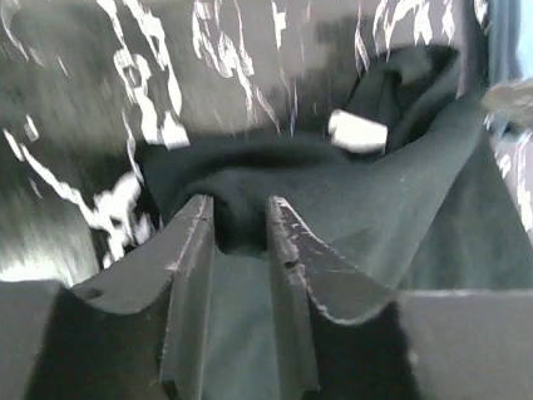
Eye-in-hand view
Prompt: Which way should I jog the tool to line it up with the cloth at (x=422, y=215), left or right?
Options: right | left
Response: right

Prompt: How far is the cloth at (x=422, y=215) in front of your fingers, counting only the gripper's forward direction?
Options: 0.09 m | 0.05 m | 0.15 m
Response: 0.05 m

